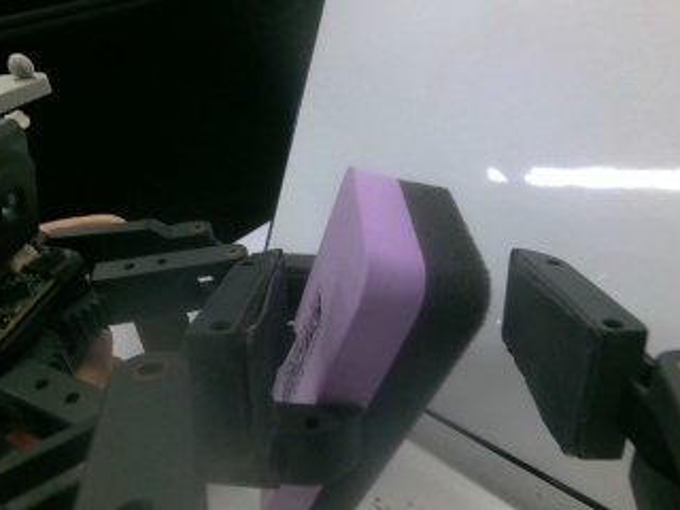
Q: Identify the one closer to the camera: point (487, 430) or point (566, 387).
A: Point (566, 387)
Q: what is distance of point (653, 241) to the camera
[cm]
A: 16.3 centimeters
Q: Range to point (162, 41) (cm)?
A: 91.4 centimeters
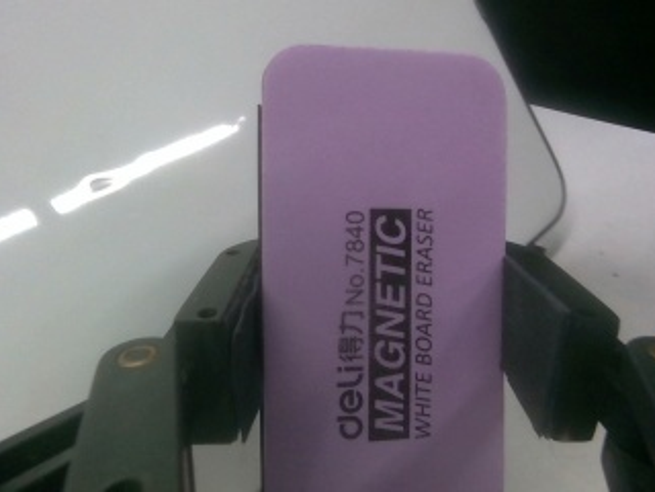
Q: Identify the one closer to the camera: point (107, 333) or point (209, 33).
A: Point (107, 333)
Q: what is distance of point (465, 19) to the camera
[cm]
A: 27.8 centimeters
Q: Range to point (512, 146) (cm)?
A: 27.5 centimeters
